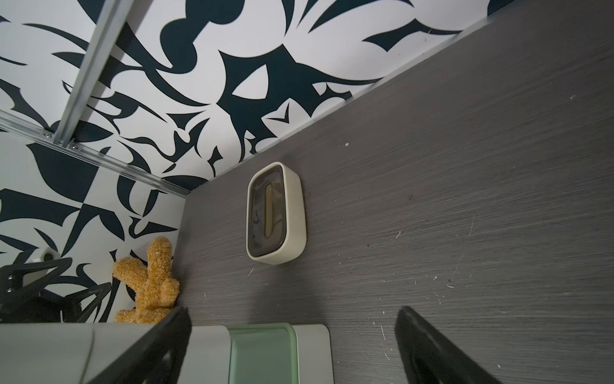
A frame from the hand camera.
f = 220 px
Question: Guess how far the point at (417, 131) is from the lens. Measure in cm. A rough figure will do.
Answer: 38 centimeters

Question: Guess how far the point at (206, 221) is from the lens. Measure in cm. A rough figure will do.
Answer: 76 centimeters

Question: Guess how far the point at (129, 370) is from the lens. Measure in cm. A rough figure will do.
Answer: 6 centimeters

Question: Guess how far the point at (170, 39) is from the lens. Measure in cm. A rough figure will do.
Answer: 43 centimeters

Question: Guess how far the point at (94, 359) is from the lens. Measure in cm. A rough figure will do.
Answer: 14 centimeters

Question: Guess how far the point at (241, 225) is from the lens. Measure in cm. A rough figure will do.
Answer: 62 centimeters

